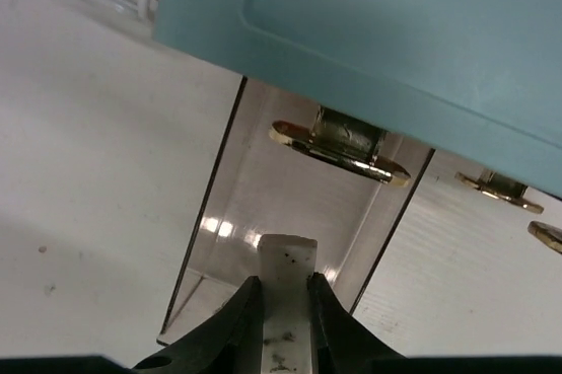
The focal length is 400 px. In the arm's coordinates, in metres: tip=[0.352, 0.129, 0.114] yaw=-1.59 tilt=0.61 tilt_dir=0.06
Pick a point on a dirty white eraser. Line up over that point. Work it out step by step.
Dirty white eraser: at (287, 256)
Where the gripper would land: (288, 283)
Offset right in the image ≈ 0.001 m
Offset up in the image ≈ 0.013 m
Image right, in the arm's axes = (cos(yaw), sin(yaw)) = (cos(-1.59), sin(-1.59)) = (-0.019, -1.000)
Image up, in the arm's axes = (-sin(yaw), cos(yaw)) = (1.000, -0.019)
Move = offset right × image right + offset up × image up = 0.001 × (-0.019, -1.000) + 0.013 × (1.000, -0.019) = (0.013, -0.001) m
Target = tip + move = (0.352, 0.129) + (0.013, -0.001) = (0.365, 0.128) m
Length of the move = √(0.013² + (-0.001)²) = 0.013 m
Lined up to begin with (within 0.02 m)? 0.013 < 0.02, so yes
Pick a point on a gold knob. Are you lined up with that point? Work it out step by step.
Gold knob: at (493, 183)
Where the gripper would land: (288, 283)
Offset right in the image ≈ 0.086 m
Offset up in the image ≈ 0.032 m
Image right, in the arm's axes = (cos(yaw), sin(yaw)) = (cos(-1.59), sin(-1.59)) = (-0.019, -1.000)
Image up, in the arm's axes = (-sin(yaw), cos(yaw)) = (1.000, -0.019)
Move = offset right × image right + offset up × image up = 0.086 × (-0.019, -1.000) + 0.032 × (1.000, -0.019) = (0.030, -0.087) m
Target = tip + move = (0.352, 0.129) + (0.030, -0.087) = (0.382, 0.042) m
Length of the move = √(0.030² + (-0.087)²) = 0.092 m
Lined up (within 0.02 m)? 0.092 ≥ 0.02, so no
